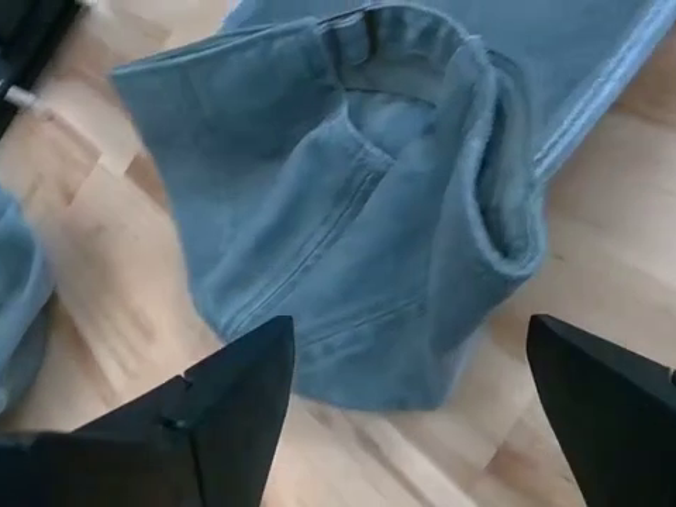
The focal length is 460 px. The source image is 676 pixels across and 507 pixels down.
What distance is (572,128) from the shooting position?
0.336ft

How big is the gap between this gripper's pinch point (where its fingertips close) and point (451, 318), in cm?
1.0

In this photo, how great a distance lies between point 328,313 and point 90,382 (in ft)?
0.57

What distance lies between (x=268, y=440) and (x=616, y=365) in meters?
0.06

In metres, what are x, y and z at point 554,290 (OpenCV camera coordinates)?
(0.071, 0.012, 0.143)

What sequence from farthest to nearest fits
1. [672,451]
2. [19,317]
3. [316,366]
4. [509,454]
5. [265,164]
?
[19,317], [265,164], [316,366], [509,454], [672,451]

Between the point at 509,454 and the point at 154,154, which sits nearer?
the point at 509,454

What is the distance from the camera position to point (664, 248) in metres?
0.13

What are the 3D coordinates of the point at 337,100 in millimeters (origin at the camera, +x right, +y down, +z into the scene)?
(0, -67, 200)

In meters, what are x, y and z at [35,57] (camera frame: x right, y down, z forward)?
(-0.266, -0.174, 0.424)

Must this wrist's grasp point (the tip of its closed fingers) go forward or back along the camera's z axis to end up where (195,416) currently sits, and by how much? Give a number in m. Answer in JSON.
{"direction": "back", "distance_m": 0.046}

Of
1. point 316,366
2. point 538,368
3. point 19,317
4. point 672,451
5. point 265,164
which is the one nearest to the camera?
point 672,451

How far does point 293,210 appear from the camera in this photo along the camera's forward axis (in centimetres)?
18.9

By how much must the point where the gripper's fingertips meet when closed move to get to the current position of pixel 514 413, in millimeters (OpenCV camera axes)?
(36, 32, 31)

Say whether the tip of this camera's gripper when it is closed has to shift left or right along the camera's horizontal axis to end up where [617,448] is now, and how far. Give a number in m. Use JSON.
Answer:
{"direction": "right", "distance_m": 0.026}

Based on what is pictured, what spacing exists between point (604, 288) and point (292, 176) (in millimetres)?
123

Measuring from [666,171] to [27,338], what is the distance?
0.33 m

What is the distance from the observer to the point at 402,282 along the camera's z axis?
161 millimetres

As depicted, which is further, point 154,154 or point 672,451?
point 154,154

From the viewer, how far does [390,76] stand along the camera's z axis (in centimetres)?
19.2

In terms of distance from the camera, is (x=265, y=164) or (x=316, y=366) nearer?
(x=316, y=366)

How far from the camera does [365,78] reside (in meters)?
0.20

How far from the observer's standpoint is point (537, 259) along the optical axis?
0.09m

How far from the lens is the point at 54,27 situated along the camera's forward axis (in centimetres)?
42.6

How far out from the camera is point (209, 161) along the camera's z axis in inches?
8.50

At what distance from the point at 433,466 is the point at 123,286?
206 mm

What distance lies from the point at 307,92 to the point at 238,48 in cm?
3.2
